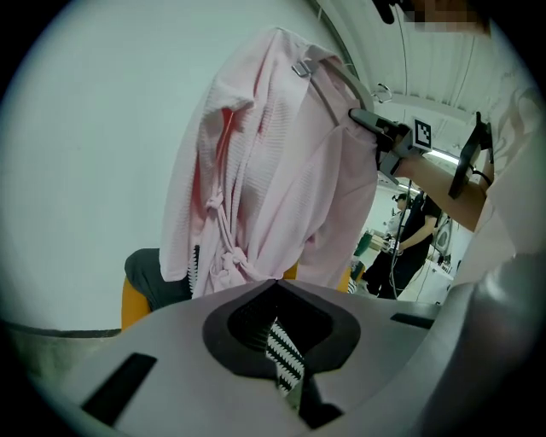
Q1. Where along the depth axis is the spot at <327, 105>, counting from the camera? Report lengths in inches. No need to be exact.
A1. About 7 in

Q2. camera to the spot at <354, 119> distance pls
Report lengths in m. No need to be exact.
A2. About 0.20 m

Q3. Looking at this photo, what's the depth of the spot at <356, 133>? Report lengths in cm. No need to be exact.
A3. About 21 cm

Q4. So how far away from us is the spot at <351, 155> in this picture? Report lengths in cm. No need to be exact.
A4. About 21 cm

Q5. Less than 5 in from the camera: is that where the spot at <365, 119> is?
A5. No

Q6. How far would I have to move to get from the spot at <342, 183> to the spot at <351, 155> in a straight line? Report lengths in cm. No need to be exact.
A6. About 6 cm

